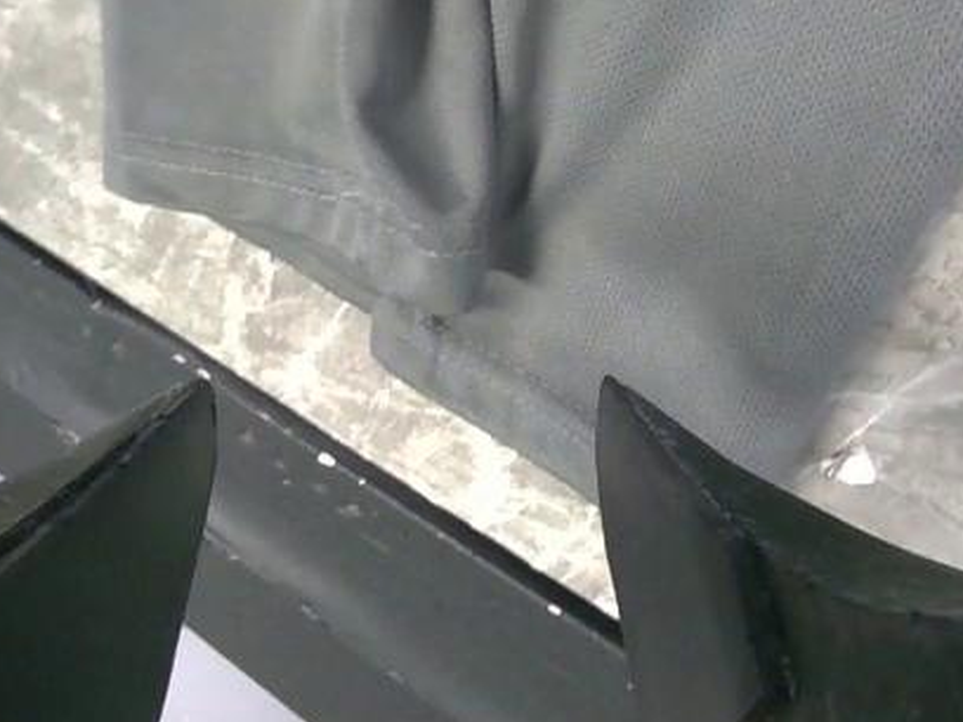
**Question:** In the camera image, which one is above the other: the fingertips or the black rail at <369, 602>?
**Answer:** The fingertips.

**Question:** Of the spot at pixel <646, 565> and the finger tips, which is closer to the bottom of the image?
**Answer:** The spot at pixel <646, 565>.

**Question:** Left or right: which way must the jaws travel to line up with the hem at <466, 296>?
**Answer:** Right.

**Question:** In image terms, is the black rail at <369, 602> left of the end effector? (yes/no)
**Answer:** Yes.

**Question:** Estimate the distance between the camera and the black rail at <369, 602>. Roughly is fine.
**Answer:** About 29cm.

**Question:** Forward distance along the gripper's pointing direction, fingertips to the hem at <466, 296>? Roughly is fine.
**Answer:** About 6cm.

